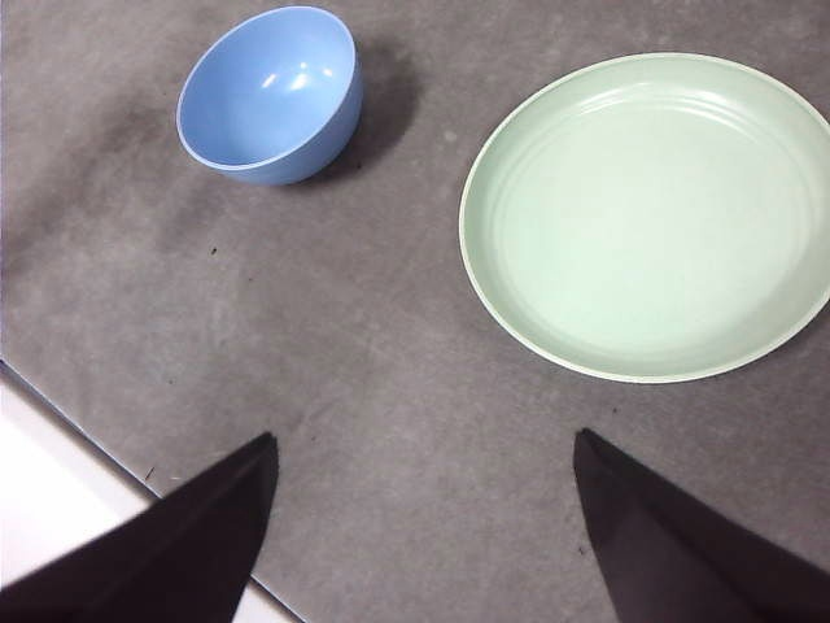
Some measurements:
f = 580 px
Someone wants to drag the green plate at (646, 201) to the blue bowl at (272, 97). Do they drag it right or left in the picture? Left.
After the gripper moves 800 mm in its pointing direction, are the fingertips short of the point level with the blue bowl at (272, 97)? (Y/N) N.
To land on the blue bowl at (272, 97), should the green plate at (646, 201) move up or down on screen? Up.
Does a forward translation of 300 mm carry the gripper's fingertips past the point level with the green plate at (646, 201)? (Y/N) Y.
